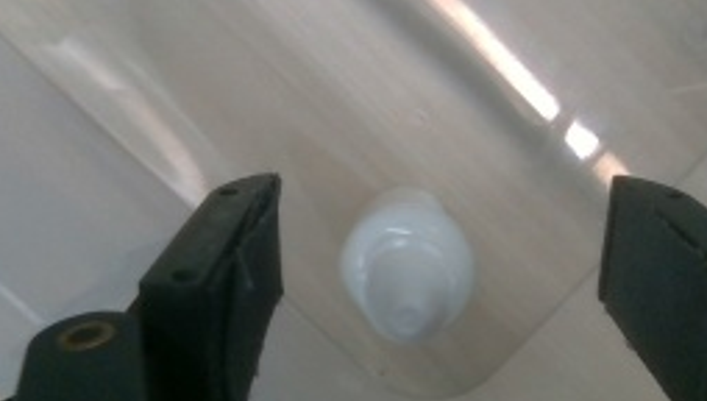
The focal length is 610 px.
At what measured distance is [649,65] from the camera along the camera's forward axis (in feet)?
0.590

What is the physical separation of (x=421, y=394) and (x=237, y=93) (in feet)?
0.366

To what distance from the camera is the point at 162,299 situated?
2.76 inches

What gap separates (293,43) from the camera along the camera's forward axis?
185 millimetres

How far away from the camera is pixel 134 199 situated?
0.635 feet

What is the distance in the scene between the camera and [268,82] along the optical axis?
0.613ft

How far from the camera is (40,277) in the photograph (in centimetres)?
19.8

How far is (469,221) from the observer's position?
7.42 inches

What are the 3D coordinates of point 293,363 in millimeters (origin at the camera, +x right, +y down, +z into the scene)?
(-19, 52, 197)

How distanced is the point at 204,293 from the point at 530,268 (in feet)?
0.460

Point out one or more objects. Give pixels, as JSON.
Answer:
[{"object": "small white bottle", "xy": [404, 265]}]

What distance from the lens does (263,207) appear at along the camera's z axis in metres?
0.096

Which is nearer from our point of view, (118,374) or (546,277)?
(118,374)

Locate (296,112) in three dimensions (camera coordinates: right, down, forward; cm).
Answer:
(-1.7, -2.7, 18.7)

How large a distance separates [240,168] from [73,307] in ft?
0.230

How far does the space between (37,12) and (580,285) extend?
189mm

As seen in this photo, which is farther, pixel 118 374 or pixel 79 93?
pixel 79 93
